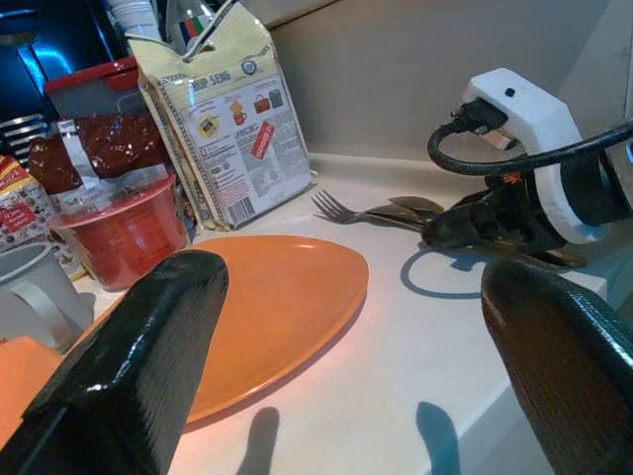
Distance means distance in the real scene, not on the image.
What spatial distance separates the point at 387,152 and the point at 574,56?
214 mm

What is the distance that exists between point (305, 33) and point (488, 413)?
1.421 feet

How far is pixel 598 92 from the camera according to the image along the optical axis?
10.49 inches

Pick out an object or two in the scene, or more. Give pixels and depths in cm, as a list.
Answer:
- pale paper bag [226, 118]: 45.3 cm
- desk [396, 367]: 22.9 cm

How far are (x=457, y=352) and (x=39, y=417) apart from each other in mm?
212

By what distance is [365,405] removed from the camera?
0.212 meters

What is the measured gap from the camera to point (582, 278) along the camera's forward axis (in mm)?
252

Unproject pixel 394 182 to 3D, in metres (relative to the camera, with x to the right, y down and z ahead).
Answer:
(0.084, -0.064, 0.453)

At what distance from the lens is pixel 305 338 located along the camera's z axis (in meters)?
0.265

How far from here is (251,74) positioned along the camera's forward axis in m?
0.459

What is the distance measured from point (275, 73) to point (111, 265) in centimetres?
28.5

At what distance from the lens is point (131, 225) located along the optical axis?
1.311 ft

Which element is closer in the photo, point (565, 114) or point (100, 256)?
point (565, 114)

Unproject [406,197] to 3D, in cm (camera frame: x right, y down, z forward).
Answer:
(9.2, -4.4, 42.5)

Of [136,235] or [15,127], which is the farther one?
[15,127]

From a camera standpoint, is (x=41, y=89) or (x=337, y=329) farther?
(x=41, y=89)

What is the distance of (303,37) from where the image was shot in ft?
1.543

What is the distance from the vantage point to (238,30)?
1.566 feet
